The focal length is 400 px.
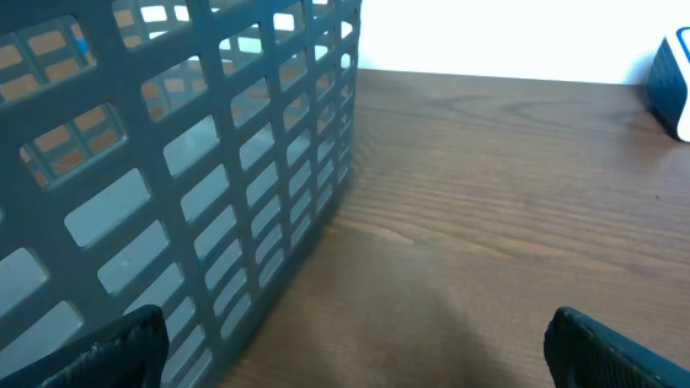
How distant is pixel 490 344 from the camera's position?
9.95 inches

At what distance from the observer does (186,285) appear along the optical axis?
0.547 ft

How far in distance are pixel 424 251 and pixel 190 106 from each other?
0.227 m

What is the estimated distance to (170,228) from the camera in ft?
0.485

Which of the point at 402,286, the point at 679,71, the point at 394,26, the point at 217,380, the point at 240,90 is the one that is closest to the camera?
the point at 240,90

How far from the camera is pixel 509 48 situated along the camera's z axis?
53.7 centimetres

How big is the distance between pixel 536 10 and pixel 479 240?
0.353m

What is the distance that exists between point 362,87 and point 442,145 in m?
0.176

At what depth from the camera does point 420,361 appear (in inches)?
9.73

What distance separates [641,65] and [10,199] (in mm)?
645

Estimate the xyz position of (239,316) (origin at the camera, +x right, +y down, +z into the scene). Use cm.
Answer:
(-5.8, 6.8, 22.2)

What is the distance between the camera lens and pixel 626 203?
1.134ft

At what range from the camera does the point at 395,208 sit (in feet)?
1.177

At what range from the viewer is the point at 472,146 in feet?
1.404

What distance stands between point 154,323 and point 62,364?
0.092 feet

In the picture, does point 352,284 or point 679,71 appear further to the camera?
point 679,71

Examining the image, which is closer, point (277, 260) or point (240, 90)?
point (240, 90)

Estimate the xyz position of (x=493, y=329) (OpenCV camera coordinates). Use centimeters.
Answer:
(9.8, 8.9, 26.1)

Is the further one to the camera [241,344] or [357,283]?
[357,283]

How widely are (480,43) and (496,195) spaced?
0.280m

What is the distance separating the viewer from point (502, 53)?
21.37 inches

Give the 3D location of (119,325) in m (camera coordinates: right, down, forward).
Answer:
(-0.047, 0.028, 0.084)

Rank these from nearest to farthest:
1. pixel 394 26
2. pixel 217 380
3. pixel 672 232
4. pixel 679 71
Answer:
pixel 217 380 → pixel 672 232 → pixel 679 71 → pixel 394 26
